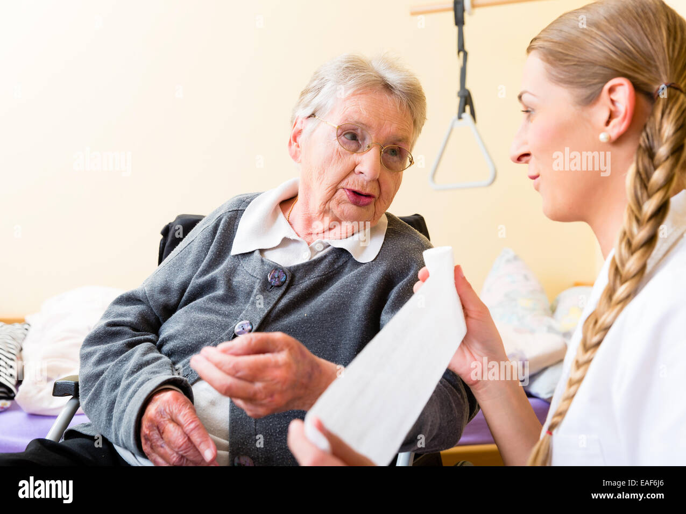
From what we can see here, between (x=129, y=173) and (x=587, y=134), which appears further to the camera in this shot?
(x=129, y=173)

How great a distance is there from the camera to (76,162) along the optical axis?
263 centimetres

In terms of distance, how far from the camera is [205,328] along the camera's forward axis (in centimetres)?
113

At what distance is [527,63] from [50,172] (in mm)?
2338

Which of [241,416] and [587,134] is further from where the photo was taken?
[241,416]

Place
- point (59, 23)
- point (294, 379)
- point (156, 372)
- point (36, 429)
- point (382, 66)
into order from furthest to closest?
1. point (59, 23)
2. point (36, 429)
3. point (382, 66)
4. point (156, 372)
5. point (294, 379)

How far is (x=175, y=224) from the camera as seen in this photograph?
157 cm

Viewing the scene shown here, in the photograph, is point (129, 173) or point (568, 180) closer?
point (568, 180)

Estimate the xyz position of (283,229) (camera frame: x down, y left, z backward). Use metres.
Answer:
(-0.06, 0.12, -1.23)

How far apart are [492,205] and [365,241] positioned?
67.1 inches

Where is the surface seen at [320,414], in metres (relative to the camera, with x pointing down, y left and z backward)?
(0.15, 0.02, -0.54)

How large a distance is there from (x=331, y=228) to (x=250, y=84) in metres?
1.64

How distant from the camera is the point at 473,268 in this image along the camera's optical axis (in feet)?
9.05

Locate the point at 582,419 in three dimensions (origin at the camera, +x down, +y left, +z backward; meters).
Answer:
(0.20, -0.30, -0.74)

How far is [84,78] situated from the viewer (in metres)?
2.62

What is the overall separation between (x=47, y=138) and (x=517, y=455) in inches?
97.4

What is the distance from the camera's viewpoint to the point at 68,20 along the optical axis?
259cm

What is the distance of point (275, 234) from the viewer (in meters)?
1.22

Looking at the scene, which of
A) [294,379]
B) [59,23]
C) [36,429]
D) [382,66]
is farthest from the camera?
[59,23]

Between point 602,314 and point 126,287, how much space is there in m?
2.32

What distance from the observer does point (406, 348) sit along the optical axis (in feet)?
2.31

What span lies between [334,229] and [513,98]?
6.03ft

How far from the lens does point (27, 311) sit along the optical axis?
8.73ft
